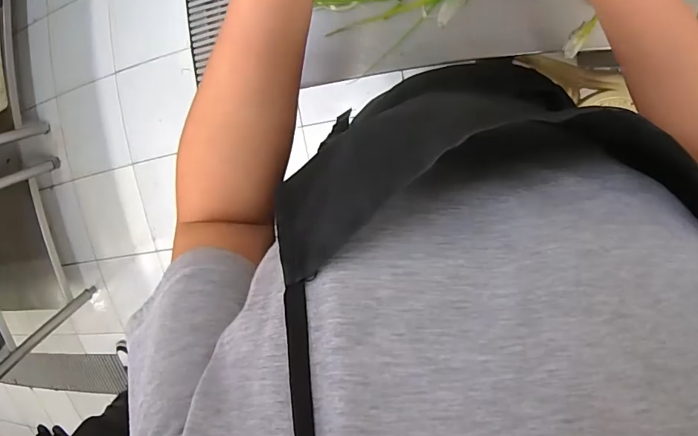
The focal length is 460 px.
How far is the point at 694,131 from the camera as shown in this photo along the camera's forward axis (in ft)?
0.72

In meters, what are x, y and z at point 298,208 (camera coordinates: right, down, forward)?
(-0.025, -0.004, 0.226)

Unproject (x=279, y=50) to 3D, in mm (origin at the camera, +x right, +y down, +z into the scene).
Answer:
(-43, -96, 254)

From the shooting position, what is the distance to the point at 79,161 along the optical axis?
1418 millimetres

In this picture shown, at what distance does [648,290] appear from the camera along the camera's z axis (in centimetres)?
14.9

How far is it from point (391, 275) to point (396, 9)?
0.885 feet

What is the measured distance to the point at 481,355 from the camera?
6.09 inches

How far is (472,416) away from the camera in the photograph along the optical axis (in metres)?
0.14

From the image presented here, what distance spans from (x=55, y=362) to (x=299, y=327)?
2.34 meters

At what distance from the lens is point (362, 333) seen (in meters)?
0.17

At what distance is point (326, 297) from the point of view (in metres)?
0.18

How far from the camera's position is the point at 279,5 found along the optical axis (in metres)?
0.24

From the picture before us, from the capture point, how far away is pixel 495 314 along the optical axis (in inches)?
6.50

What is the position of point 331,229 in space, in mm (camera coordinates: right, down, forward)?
(-8, 5, 200)
